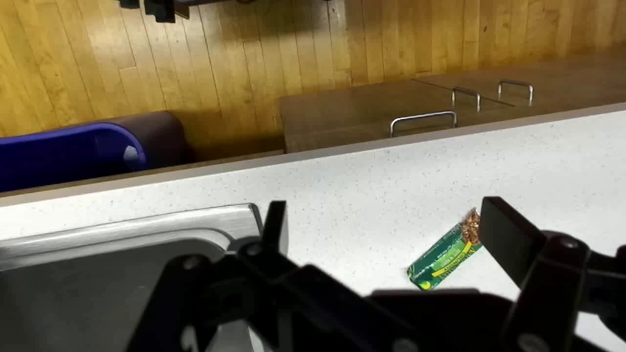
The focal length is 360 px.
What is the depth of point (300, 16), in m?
1.168
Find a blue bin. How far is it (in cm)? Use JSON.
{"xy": [118, 145], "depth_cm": 110.8}
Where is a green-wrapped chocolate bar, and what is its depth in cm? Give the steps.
Pixel: (457, 245)
Edges: (439, 240), (459, 263)
Size in the image = sqrt((459 - 439)^2 + (263 - 240)^2) = 30 px
Actual size ≈ 3.9 cm
Depth = focal length * actual size / size in the image = 360 * 3.9 / 30 = 46.8 cm
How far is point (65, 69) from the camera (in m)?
1.140
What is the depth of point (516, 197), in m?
0.477
